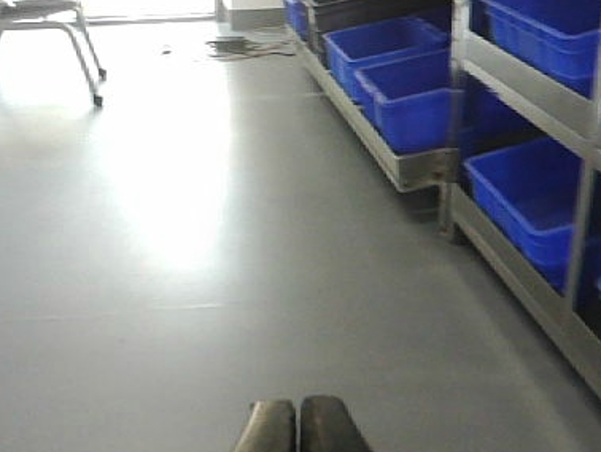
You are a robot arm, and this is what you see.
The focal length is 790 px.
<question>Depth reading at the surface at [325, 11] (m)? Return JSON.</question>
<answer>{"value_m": 2.96}</answer>
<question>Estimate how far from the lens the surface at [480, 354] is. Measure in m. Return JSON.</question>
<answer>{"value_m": 1.74}</answer>
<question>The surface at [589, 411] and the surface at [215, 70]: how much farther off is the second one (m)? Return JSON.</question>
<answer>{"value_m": 2.36}</answer>
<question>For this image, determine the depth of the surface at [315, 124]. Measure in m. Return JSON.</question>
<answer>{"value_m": 3.15}</answer>
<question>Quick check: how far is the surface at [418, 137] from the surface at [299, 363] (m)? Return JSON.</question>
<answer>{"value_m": 0.81}</answer>
